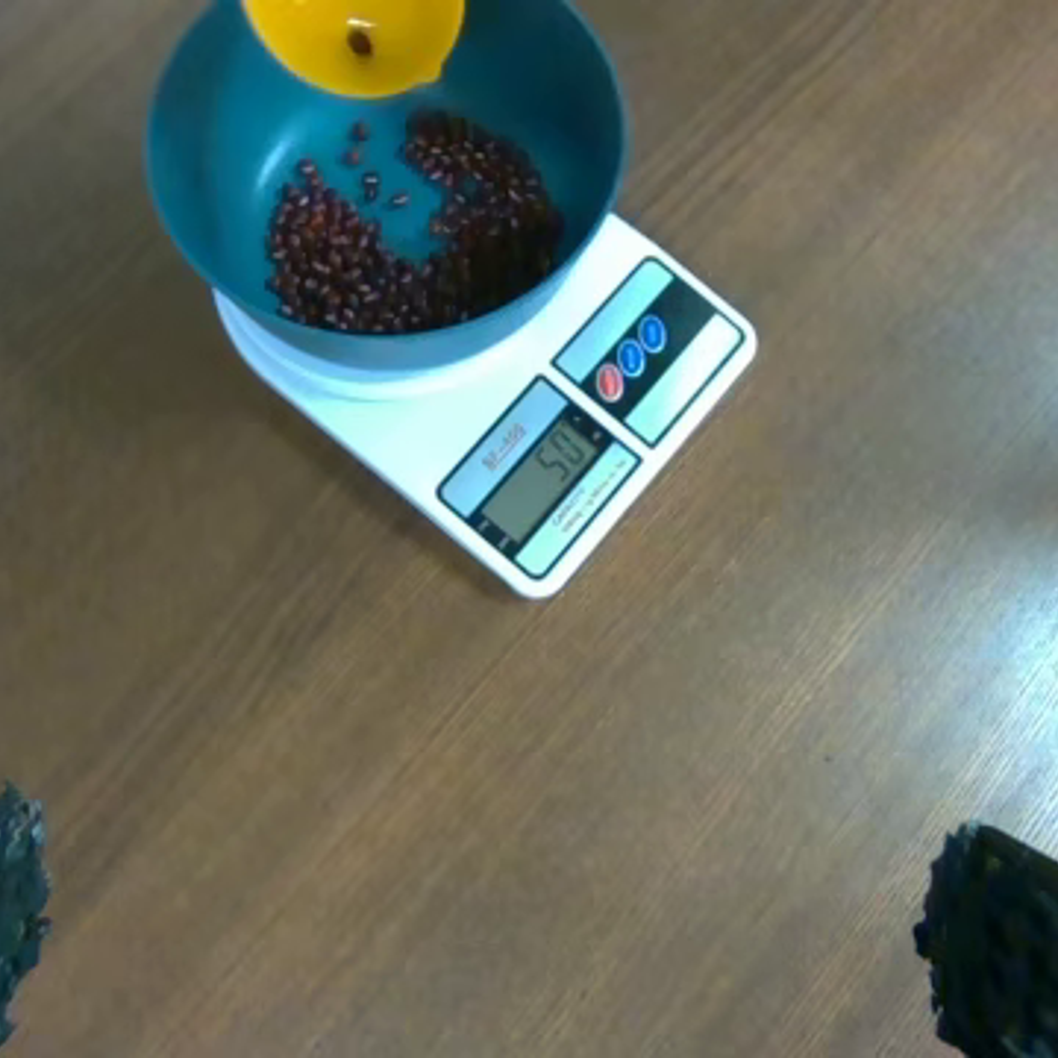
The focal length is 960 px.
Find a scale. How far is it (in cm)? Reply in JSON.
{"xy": [521, 439], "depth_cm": 39.1}
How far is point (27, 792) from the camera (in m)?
0.373
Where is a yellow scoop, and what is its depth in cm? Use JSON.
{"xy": [365, 45], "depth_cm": 28.9}
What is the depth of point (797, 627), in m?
0.391
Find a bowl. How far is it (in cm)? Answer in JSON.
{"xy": [242, 119], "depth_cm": 37.8}
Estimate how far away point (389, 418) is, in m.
0.390
